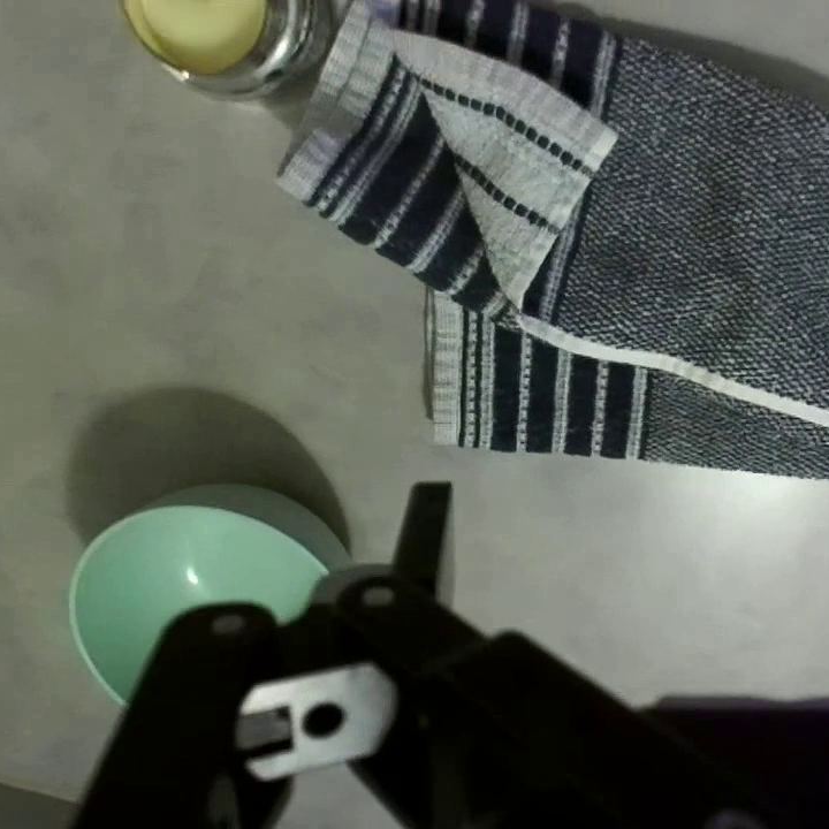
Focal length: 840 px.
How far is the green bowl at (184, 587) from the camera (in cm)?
46.0
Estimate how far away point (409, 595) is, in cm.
11.5
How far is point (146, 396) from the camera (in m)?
0.471
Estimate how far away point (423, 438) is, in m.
0.468
